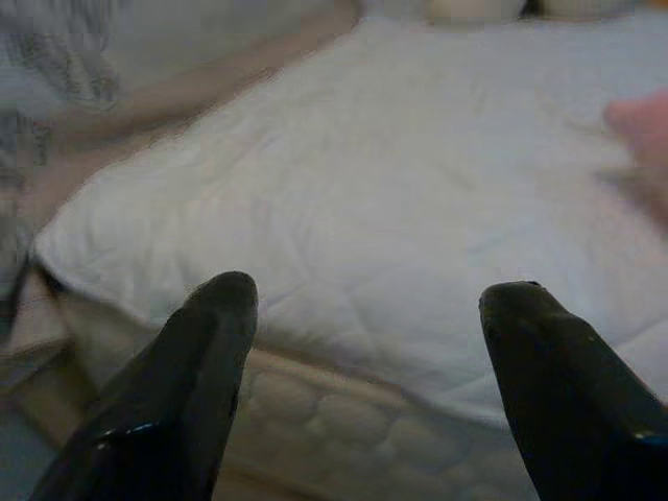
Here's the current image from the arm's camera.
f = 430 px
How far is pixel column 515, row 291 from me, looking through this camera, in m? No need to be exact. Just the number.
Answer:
0.09
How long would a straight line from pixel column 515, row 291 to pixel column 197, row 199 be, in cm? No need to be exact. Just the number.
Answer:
44
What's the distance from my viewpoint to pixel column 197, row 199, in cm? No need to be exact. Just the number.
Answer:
48
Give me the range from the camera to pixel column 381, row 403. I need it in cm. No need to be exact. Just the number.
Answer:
35
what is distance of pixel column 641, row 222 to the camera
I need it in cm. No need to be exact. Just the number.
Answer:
39
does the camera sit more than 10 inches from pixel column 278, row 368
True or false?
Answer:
True.
